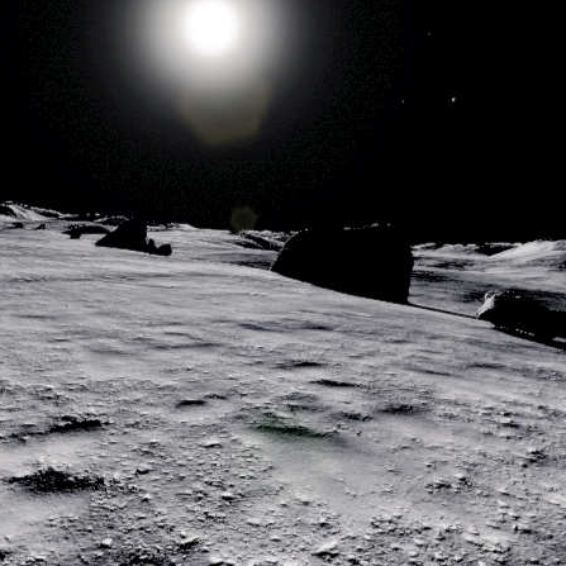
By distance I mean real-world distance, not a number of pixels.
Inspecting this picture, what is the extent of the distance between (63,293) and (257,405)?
11.3 m

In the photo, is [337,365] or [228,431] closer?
[228,431]

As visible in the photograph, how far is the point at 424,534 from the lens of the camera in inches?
123

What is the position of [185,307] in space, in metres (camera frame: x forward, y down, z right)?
(12.69, 0.78, -3.13)

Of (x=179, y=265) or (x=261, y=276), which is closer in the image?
(x=261, y=276)

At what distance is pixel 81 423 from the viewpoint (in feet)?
13.9

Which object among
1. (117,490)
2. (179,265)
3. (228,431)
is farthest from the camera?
(179,265)

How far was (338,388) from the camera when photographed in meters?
6.20

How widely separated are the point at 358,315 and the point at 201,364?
8.30 metres

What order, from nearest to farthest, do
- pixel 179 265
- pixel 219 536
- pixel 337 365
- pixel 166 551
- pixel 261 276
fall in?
pixel 166 551 < pixel 219 536 < pixel 337 365 < pixel 261 276 < pixel 179 265

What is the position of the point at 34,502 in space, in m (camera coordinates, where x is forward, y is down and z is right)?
(2.92, 1.63, -1.85)

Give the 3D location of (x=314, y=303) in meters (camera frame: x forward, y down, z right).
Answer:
(16.14, 0.81, 1.19)

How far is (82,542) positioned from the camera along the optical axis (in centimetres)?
261

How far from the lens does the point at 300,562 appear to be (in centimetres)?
269

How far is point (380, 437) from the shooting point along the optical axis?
15.3 ft

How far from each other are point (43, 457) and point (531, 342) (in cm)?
1353

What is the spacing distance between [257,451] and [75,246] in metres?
47.7

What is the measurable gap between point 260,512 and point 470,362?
278 inches

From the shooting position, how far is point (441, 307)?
55.6 metres

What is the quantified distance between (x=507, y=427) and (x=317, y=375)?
265cm

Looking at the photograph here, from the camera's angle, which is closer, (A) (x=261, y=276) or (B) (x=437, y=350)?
(B) (x=437, y=350)

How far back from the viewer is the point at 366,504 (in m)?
3.40

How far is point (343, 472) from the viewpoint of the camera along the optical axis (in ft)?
12.6
